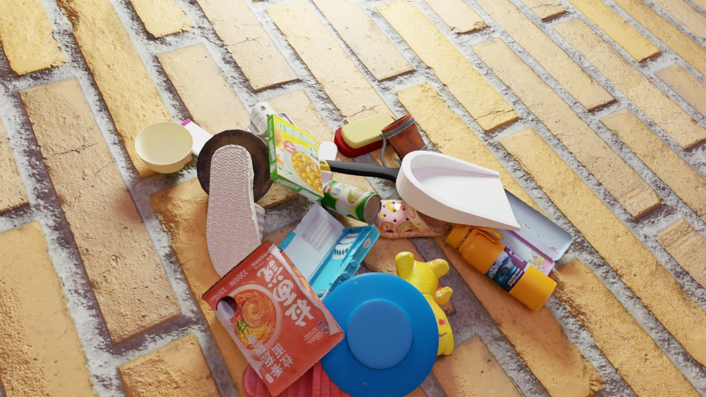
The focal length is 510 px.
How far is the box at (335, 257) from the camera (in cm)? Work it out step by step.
Edges: (375, 226), (316, 294)
Physical size across the line of sight ≈ 17.9 cm
Size in pixels = sqrt((375 - 316)^2 + (294 - 226)^2) = 90 px
Depth = focal length * physical size / size in pixels = 510 * 17.9 / 90 = 101.4 cm
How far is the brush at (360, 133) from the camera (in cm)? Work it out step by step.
Edges: (334, 141), (394, 121)
Physical size across the line of sight ≈ 15.6 cm
Size in pixels = sqrt((394 - 334)^2 + (141 - 121)^2) = 63 px
Depth = focal length * physical size / size in pixels = 510 * 15.6 / 63 = 126.3 cm
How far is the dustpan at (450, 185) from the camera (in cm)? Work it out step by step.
Edges: (395, 187), (518, 224)
Physical size across the line of sight ≈ 28.0 cm
Size in pixels = sqrt((518 - 395)^2 + (224 - 187)^2) = 128 px
Depth = focal length * physical size / size in pixels = 510 * 28.0 / 128 = 111.6 cm
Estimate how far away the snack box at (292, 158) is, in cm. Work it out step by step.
Edges: (271, 115), (319, 200)
Physical size across the line of sight ≈ 20.9 cm
Size in pixels = sqrt((319 - 271)^2 + (200 - 115)^2) = 98 px
Depth = focal length * physical size / size in pixels = 510 * 20.9 / 98 = 108.8 cm
